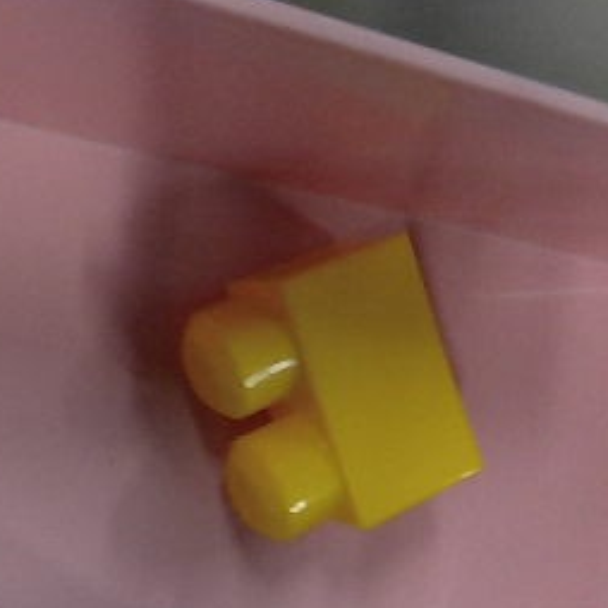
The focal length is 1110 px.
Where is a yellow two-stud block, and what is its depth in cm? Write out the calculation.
Position in the image: (324, 341)
Endpoints: (285, 266), (369, 525)
Size in pixels = √((369 - 285)² + (525 - 266)²) = 272 px
Physical size ≈ 6.8 cm
Distance from the camera = focal length × physical size / size in pixels = 1110 × 6.8 / 272 = 27.8 cm
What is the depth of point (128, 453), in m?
0.28
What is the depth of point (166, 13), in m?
0.16
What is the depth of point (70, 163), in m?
0.27
